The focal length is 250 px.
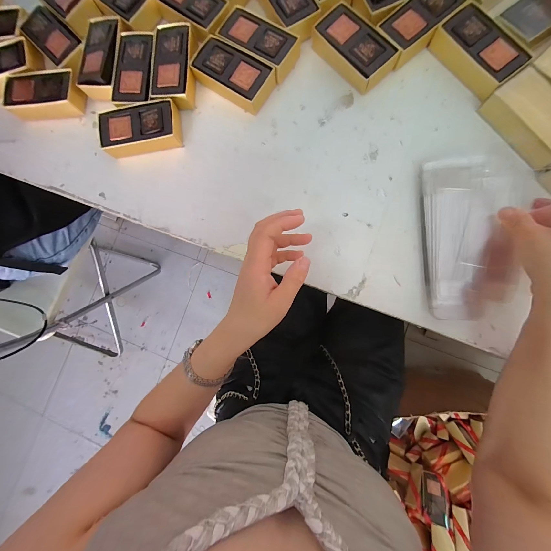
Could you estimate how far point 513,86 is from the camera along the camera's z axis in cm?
31.0

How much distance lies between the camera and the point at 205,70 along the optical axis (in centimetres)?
35.7

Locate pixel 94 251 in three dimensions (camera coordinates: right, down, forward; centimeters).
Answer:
(-54.4, -7.3, 74.6)

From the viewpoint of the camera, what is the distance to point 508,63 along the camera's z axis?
1.029 feet

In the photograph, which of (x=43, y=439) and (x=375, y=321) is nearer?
(x=375, y=321)

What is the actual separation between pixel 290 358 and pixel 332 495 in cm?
27.4

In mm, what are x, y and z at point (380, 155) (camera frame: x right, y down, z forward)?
(149, -170, 352)

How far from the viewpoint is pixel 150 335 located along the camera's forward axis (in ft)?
3.659

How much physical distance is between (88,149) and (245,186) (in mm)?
267

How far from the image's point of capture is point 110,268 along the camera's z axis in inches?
46.32

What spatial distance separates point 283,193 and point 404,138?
18.6cm

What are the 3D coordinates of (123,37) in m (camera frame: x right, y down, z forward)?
(-0.228, -0.359, 0.373)

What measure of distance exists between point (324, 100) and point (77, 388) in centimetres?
146.7

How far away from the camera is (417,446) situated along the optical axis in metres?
0.805

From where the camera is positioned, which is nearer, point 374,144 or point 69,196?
point 374,144

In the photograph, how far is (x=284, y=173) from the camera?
364 millimetres

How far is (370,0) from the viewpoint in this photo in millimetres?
341

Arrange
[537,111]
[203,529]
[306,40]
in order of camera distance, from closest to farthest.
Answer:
[203,529] → [537,111] → [306,40]

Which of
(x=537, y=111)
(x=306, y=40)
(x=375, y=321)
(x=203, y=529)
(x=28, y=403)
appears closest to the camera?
(x=203, y=529)

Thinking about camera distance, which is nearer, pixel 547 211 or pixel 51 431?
pixel 547 211

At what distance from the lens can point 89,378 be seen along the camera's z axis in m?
1.125

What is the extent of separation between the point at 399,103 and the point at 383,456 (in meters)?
0.598

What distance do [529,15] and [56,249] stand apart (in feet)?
3.187
